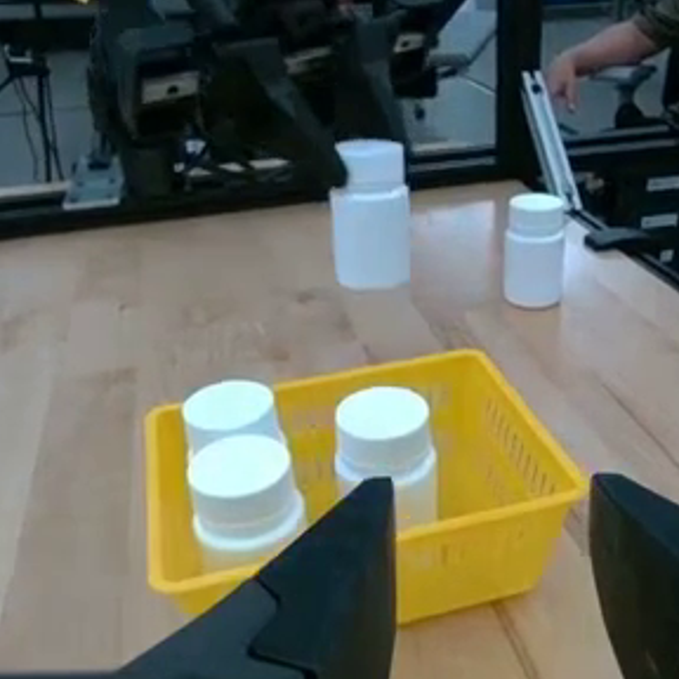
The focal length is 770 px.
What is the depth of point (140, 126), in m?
0.377
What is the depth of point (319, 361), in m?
0.464
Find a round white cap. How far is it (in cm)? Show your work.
Location: (387, 413)
Edge pixels: (338, 431), (430, 431)
Apparent span = 430 - 338 = 92 px
True span ≈ 3.3 cm
Distance from the camera = focal length · true span / apparent span = 770 · 3.3 / 92 = 27.6 cm
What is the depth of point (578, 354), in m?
0.461
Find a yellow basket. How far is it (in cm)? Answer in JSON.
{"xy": [470, 559], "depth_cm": 26.8}
